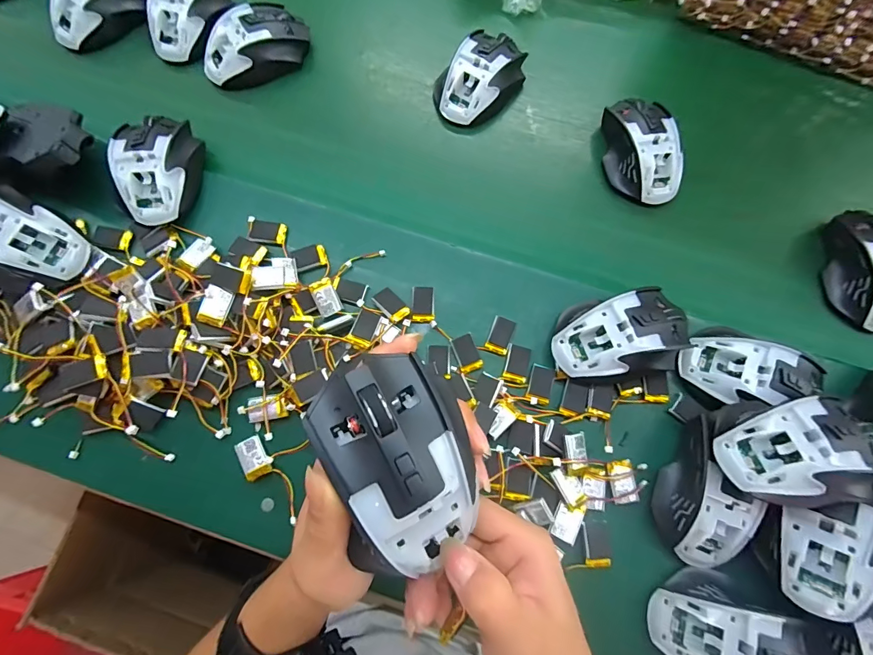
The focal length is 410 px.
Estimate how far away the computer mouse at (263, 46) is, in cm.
43.9
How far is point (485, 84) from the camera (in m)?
0.411
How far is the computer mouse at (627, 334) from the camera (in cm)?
34.2
